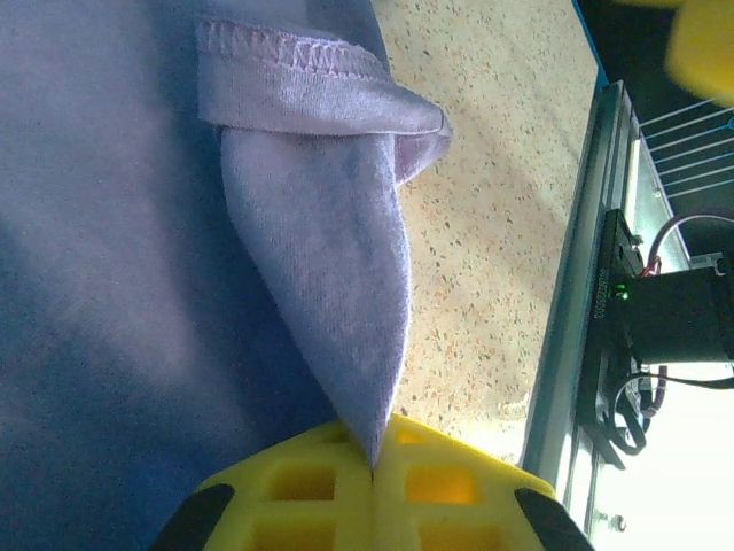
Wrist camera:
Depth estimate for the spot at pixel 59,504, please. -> It's roughly 8.2 cm from the lens.
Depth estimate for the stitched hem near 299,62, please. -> It's roughly 9.3 cm from the lens.
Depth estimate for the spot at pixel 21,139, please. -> It's roughly 8.7 cm from the lens.
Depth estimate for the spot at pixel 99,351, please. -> It's roughly 9.1 cm from the lens.
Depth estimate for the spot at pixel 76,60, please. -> It's roughly 9.7 cm from the lens.
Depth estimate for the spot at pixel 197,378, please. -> It's roughly 10.4 cm from the lens.
